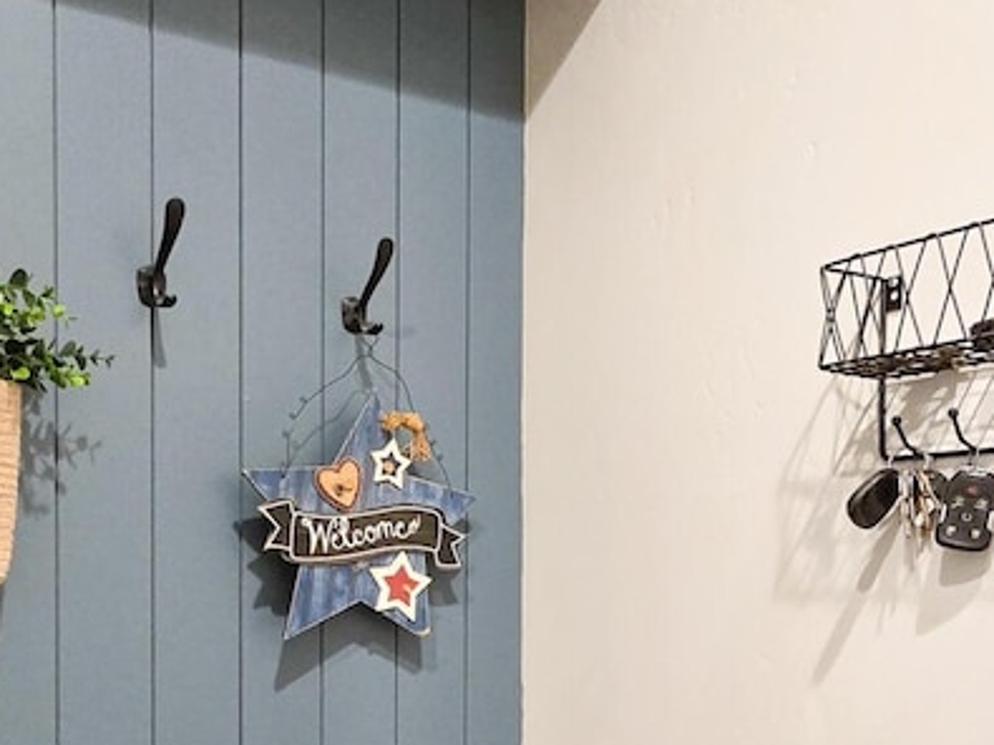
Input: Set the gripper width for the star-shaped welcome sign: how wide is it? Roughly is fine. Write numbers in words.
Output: seventeen centimetres
